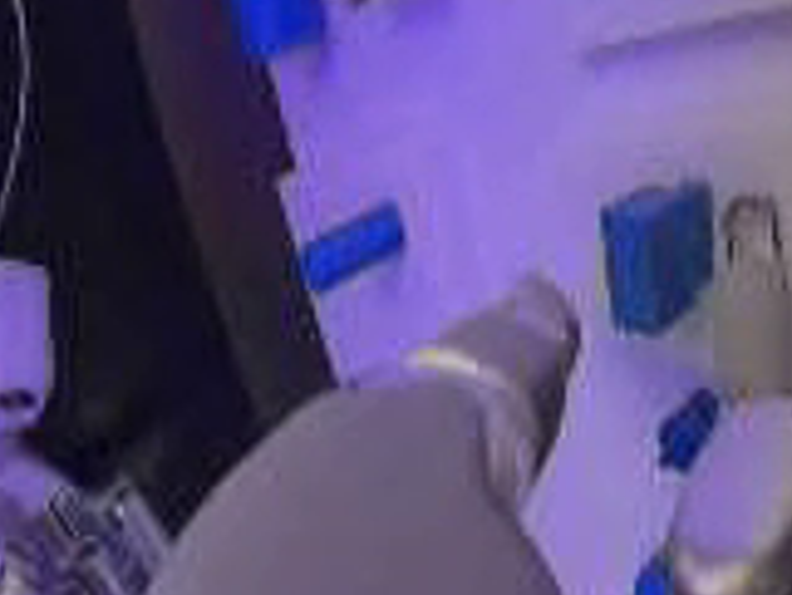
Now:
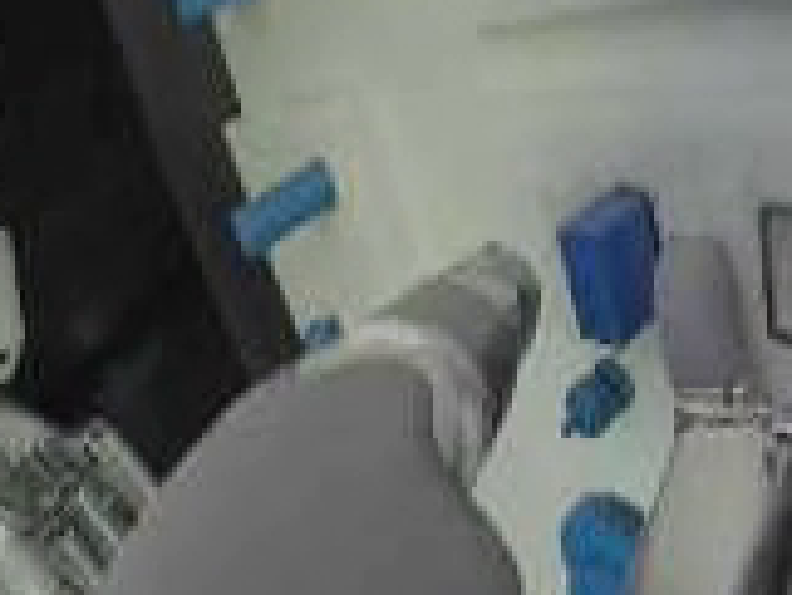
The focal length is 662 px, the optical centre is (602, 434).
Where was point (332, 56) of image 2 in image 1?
[409, 95]
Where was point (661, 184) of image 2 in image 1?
[787, 191]
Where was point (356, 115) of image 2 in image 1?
[434, 152]
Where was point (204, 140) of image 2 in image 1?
[248, 197]
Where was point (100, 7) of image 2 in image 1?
[142, 70]
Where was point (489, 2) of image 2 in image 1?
[604, 19]
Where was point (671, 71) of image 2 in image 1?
out of view
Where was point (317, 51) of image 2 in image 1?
[391, 91]
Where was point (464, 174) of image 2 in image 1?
[556, 205]
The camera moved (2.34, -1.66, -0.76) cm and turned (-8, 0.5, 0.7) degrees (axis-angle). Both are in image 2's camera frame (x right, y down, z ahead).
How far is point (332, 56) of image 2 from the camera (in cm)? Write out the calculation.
Match in image 1: (409, 95)
Lens distortion: too large to triangulate
Depth by eye ≈ 20.2 cm
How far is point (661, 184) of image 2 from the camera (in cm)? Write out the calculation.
Match in image 1: (787, 191)
Lens distortion: too large to triangulate
Depth by eye ≈ 12.8 cm
